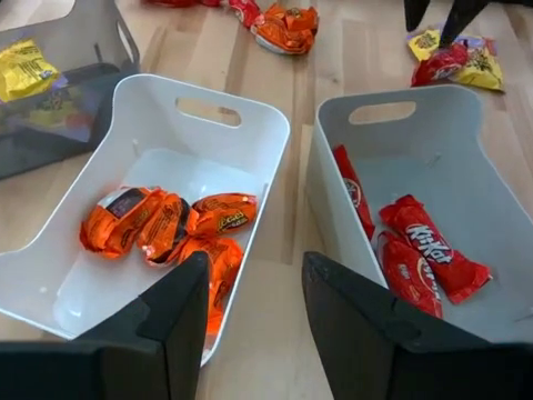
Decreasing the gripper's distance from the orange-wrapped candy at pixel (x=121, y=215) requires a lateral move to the left.
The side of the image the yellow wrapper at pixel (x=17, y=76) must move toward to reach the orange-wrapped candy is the right.
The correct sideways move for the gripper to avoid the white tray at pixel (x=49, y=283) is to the right.
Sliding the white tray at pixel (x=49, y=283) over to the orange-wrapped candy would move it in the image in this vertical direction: up.
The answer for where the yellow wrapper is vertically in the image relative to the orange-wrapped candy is up.
